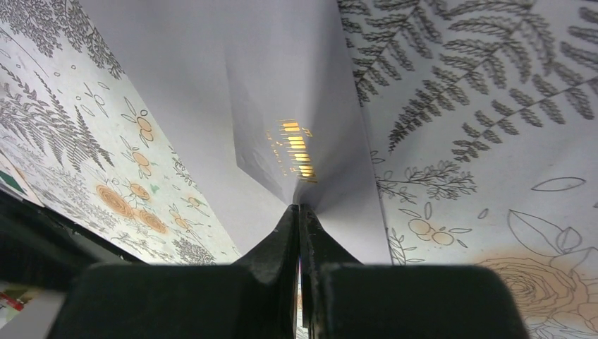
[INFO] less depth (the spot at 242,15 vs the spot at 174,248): spot at 242,15
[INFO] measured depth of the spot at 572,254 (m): 0.11
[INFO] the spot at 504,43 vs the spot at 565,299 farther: spot at 565,299
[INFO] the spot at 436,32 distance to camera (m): 0.08
